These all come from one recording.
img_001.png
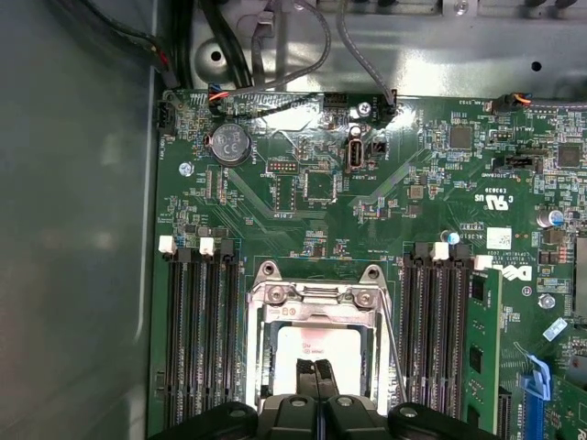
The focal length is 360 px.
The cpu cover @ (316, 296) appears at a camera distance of 18.8 centimetres.
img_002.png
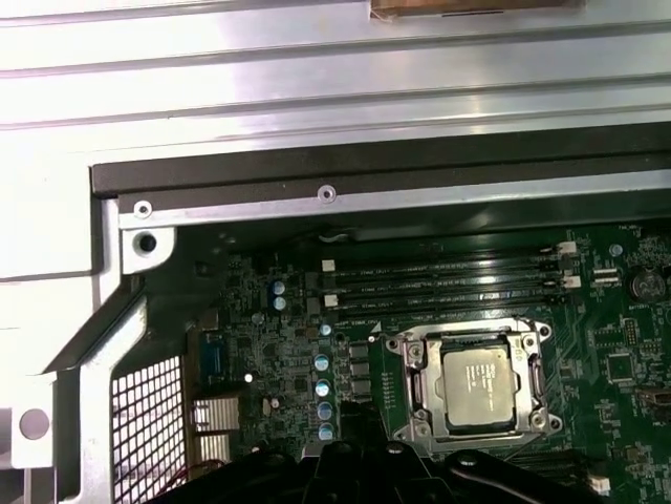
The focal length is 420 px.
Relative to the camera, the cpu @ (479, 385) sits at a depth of 24.4 centimetres.
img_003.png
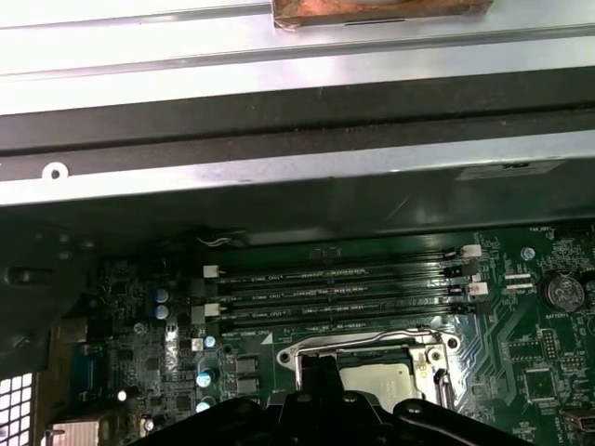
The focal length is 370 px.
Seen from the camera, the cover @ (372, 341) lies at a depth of 20.4 centimetres.
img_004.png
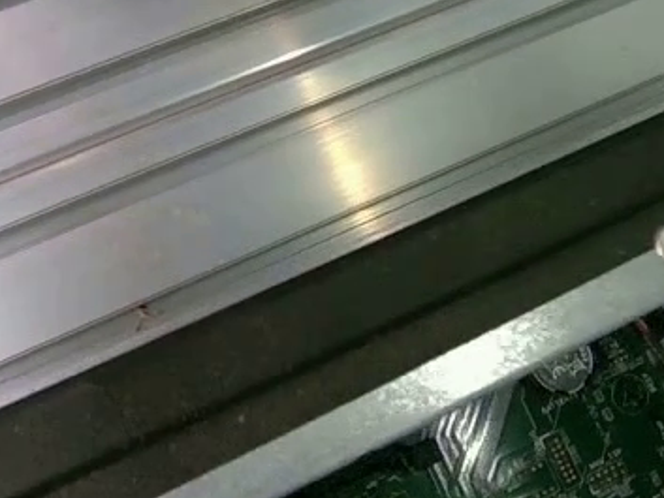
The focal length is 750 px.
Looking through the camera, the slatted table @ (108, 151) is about 24.3 centimetres away.
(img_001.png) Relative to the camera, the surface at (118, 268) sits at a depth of 16.6 centimetres.
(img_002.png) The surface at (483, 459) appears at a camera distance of 10.5 centimetres.
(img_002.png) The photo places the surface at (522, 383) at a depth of 24.5 centimetres.
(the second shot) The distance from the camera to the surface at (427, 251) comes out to 25.9 centimetres.
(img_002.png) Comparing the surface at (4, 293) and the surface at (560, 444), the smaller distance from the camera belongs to the surface at (4, 293).
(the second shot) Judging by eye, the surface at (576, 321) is 25.6 centimetres from the camera.
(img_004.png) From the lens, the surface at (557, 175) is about 8.0 centimetres away.
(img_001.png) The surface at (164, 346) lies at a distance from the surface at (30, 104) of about 13.5 centimetres.
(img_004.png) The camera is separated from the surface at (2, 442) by 6.4 centimetres.
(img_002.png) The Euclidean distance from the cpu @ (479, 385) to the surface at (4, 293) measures 22.9 centimetres.
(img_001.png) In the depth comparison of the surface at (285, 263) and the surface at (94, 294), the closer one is the surface at (94, 294).
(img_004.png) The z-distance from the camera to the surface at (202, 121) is 25.2 centimetres.
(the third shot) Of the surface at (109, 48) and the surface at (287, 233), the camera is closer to the surface at (287, 233).
